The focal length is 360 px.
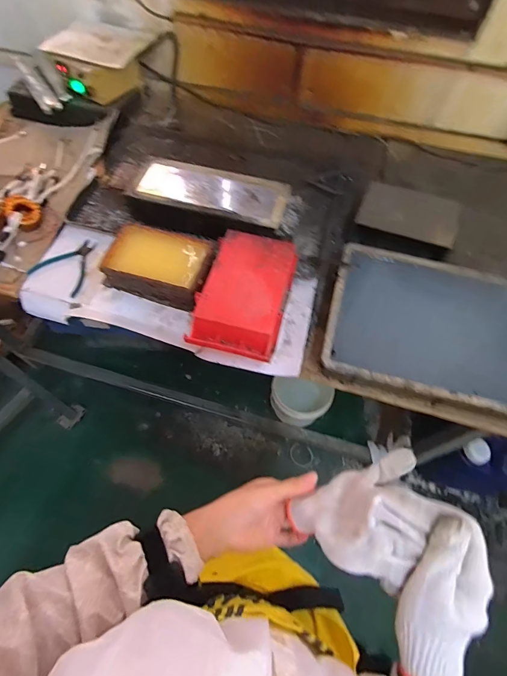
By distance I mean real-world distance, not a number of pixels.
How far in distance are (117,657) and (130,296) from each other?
2.079 ft

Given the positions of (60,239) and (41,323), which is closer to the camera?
(60,239)

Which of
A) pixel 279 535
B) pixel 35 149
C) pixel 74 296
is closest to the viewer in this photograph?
pixel 279 535

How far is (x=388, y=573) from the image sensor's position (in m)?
0.311

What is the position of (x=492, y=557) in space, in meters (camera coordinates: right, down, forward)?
(0.886, 0.812, 1.332)

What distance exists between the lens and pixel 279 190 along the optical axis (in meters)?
0.800

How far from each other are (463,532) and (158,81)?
1.346 metres

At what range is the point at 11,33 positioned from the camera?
4.191 ft

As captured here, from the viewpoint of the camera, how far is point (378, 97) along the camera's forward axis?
1.017 meters

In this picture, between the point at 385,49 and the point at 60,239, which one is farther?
the point at 385,49

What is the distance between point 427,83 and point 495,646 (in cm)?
175.8

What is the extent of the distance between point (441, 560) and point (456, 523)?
3.1cm

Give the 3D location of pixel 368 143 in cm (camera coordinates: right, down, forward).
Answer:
(33.3, -56.6, 104.3)

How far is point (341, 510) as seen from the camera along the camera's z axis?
0.376 m

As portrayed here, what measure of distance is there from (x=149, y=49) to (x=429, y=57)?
2.484 feet

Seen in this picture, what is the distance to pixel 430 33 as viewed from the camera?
875 millimetres

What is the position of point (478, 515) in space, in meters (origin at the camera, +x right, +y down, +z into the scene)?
(0.840, 0.663, 1.342)

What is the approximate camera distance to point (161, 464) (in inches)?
55.14

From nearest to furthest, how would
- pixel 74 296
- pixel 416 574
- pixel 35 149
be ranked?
1. pixel 416 574
2. pixel 74 296
3. pixel 35 149

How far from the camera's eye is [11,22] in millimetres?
1245

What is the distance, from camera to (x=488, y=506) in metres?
1.349

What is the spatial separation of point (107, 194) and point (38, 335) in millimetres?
857

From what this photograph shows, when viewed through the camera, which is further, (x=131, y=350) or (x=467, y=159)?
(x=131, y=350)
